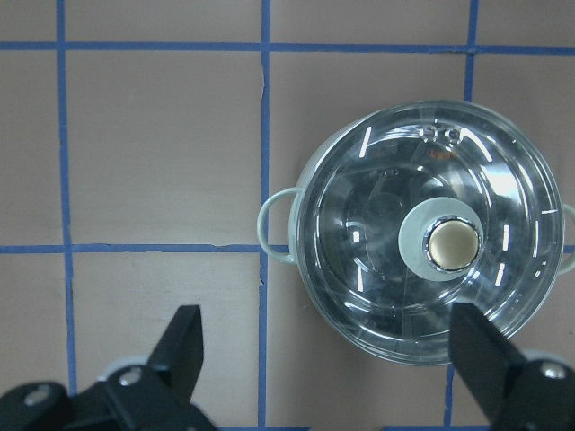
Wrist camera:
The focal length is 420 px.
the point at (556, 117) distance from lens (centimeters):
49.2
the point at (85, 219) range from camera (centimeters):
49.8
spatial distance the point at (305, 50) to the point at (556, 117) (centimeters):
30.5
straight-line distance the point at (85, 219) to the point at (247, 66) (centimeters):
26.2
